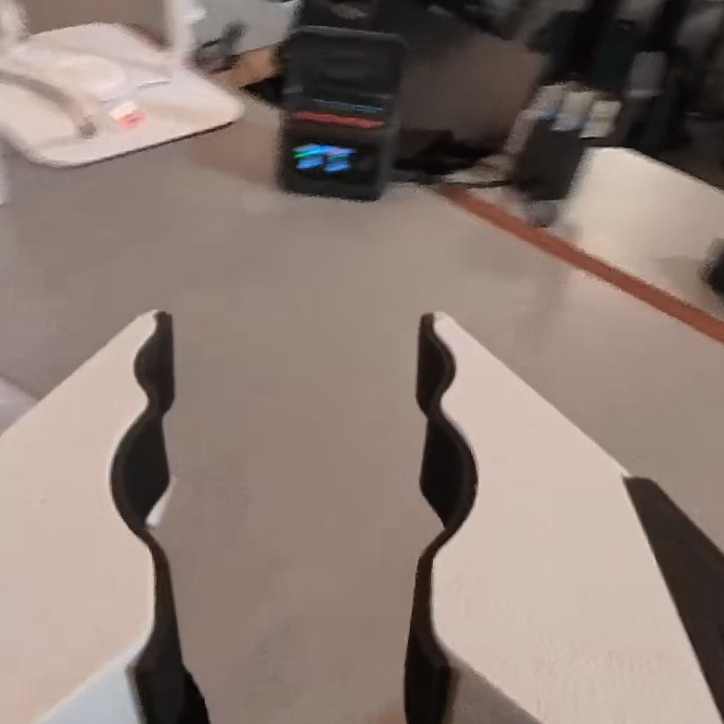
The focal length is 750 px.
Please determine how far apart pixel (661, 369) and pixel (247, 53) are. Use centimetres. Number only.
47.4

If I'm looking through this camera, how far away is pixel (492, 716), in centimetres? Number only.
6.8

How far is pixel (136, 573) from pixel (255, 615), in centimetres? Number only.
21.6

